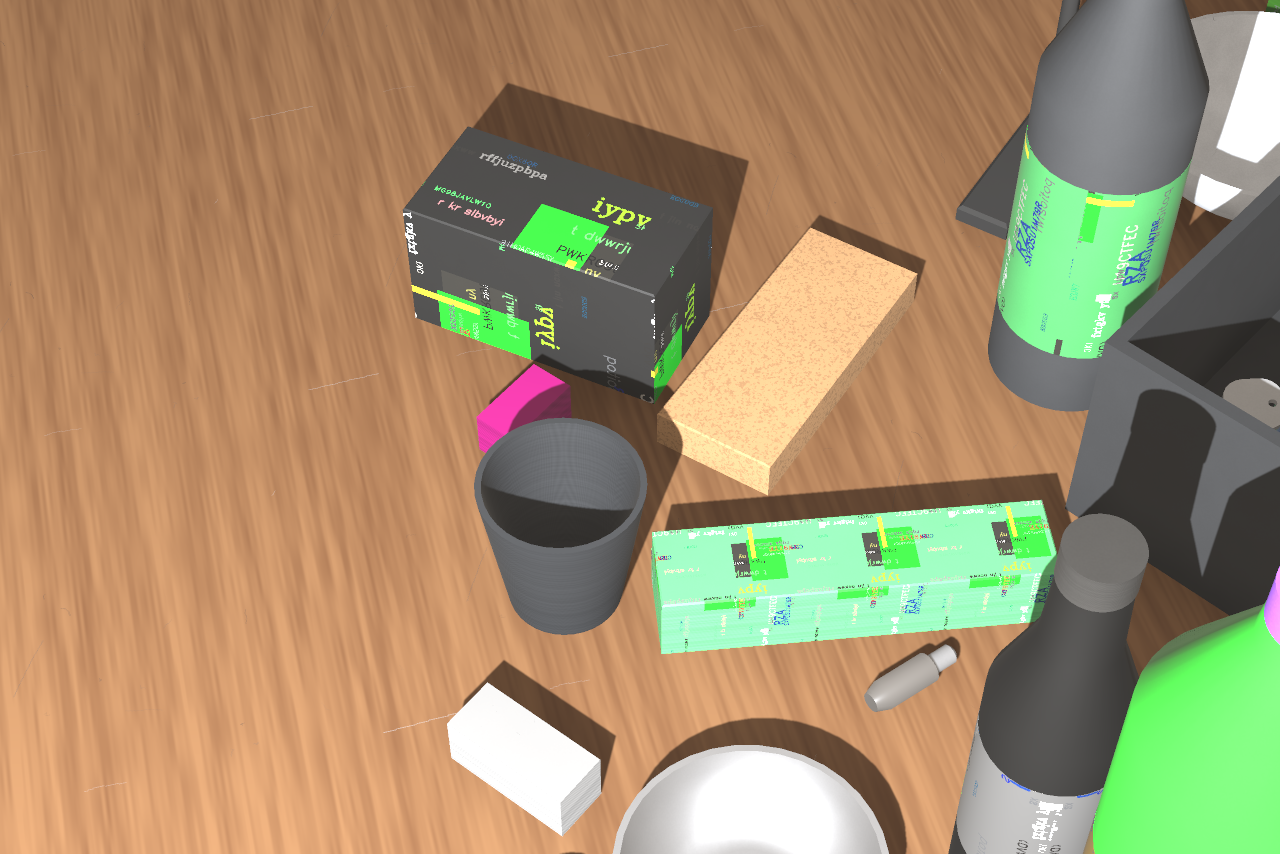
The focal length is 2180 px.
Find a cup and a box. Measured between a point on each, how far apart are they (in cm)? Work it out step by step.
Cup: pixel (562, 508), depth ≈ 102.1 cm
Box: pixel (560, 262), depth ≈ 104.9 cm
Difference across the image ≈ 11.7 cm
Depth difference = 104.9 − 102.1 = 2.8 cm
Distance = √(difference across the image² + depth difference²) = √(11.7² + 2.8²) = 12.0 cm
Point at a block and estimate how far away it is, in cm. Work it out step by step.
Position in the image: (524, 405)
Opposite edges: (477, 421), (567, 384)
Apparent span = √((567 − 477)² + (421 − 384)²) = 97 px
Physical span ≈ 4.9 cm
Depth = focal length × physical span ÷ apparent span = 2180 × 4.9 ÷ 97 = 110.1 cm
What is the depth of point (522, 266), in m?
1.063
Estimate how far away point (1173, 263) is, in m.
1.158
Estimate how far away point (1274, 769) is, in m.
0.663
